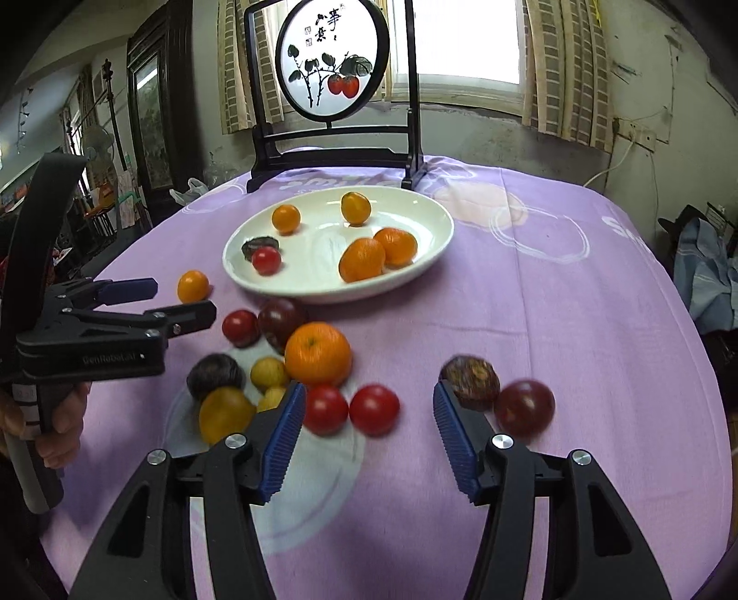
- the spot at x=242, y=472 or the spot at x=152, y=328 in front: the spot at x=242, y=472
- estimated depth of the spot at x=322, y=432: 16 centimetres
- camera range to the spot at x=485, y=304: 24 centimetres
